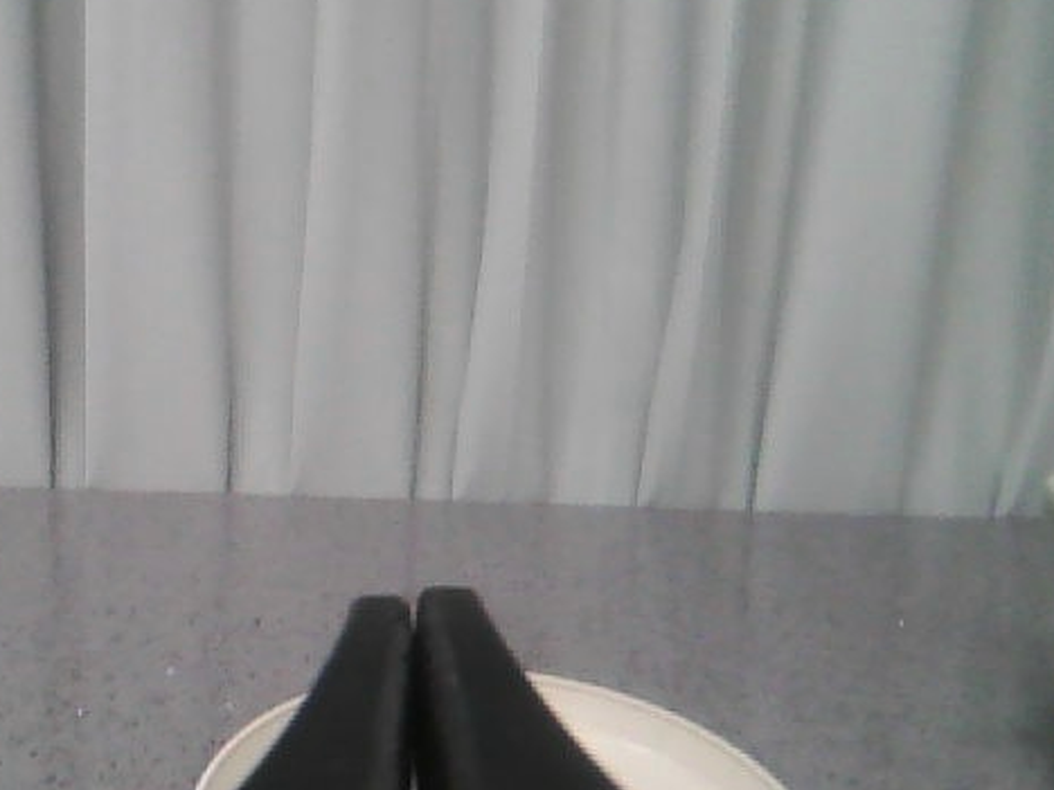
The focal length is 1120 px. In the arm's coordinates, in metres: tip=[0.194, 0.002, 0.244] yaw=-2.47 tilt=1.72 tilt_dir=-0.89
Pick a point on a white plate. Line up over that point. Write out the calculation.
White plate: at (688, 777)
Spot straight below the gripper: below the image
Offset right in the image ~ 0.115 m
Offset up in the image ~ 0.247 m
Image right, in the arm's axes = (cos(yaw), sin(yaw)) = (cos(-2.47), sin(-2.47)) = (-0.783, -0.622)
Image up, in the arm's axes = (-sin(yaw), cos(yaw)) = (0.622, -0.783)
Move = offset right * image right + offset up * image up = 0.115 * (-0.783, -0.622) + 0.247 * (0.622, -0.783) = (0.064, -0.265) m
New position = tip + move = (0.194, 0.002) + (0.064, -0.265) = (0.258, -0.263) m
Length of the move = sqrt(0.064**2 + (-0.265)**2) = 0.273 m
Lined up to begin with (within 0.02 m)? 0.273 >= 0.02, so no
